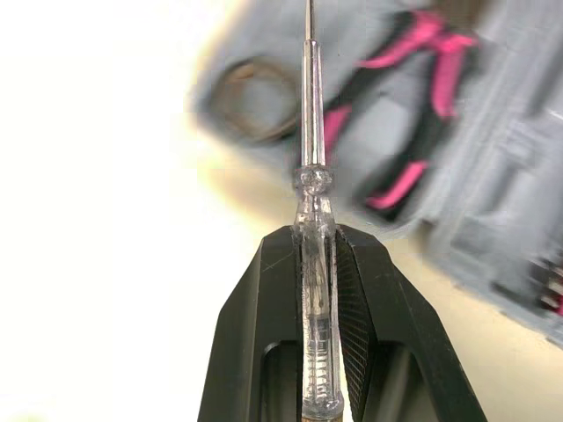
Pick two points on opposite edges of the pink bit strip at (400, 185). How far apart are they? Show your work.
Actual span ≈ 3.2 cm
Endpoints: (374, 207), (427, 163)
Span in pixels = sqrt((427 - 374)^2 + (207 - 163)^2) = 69 px
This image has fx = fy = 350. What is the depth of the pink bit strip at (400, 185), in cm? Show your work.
Depth = focal length * actual span / span in pixels = 350 * 3.2 / 69 = 16.2 cm
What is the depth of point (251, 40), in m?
0.168
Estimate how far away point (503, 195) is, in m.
0.168
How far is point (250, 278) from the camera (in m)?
0.072
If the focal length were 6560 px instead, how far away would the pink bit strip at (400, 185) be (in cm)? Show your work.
Depth = focal length * actual span / span in pixels = 6560 * 3.2 / 69 = 304.2 cm
